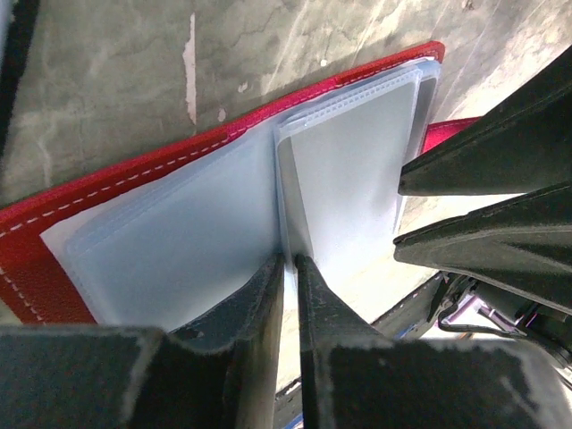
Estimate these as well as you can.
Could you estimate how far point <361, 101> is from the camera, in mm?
123 mm
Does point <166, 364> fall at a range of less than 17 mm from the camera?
no
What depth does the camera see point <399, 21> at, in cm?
12.7 cm
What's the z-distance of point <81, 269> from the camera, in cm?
8.2 cm
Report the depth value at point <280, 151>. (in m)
0.112 m
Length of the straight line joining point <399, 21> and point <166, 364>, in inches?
5.1 in
